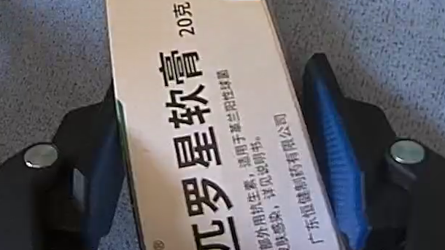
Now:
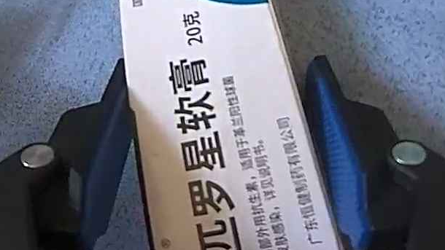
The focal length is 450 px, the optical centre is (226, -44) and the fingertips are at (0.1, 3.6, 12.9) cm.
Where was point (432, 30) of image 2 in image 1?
[411, 50]
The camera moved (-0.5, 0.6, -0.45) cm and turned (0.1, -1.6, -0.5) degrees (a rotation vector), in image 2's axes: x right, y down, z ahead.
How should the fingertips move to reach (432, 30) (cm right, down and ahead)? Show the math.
Same point in image 1: (411, 50)
Lens distortion: significant, but it mostly cancels in the depth
Without the rotation = (411, 50) rotated by (-0.1, 1.6, 0.5) degrees = (425, 54)
Disparity in y = 54 - 30 = 24 px
Pixels from centre = 54 - (-44) = 98 px
Depth = (focal length * move down - pixels from centre * move ahead) / disparity = (450 * 0.6 - 98 * (-0.45)) / 24 = (270 - (-44.1)) / 24 = 314.1 / 24 = 13.1 cm
Right of the camera: about 6.5 cm
Down from the camera: about 2.3 cm
Offset = (right, down, depth) - fingertips = (6.5, 2.3, 13.1) - (0.1, 3.6, 12.9) = (6.4, -1.3, 0.2) cm
Between the fingers? no
